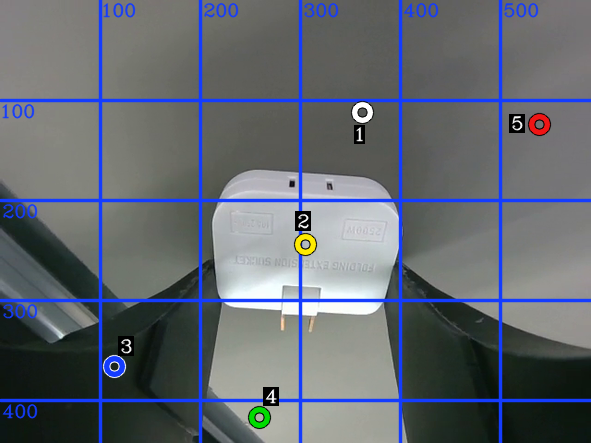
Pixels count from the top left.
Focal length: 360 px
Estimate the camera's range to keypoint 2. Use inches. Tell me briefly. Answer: The depth is 5.0 inches.
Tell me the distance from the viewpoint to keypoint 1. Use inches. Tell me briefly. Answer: About 4.6 inches from the camera.
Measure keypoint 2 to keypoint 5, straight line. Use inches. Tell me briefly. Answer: Close to 3.5 inches.
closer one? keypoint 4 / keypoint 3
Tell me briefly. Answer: Keypoint 3 is nearer.
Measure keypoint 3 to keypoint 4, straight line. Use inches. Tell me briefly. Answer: Somewhere around 6.9 inches.
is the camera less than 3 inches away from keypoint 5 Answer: no
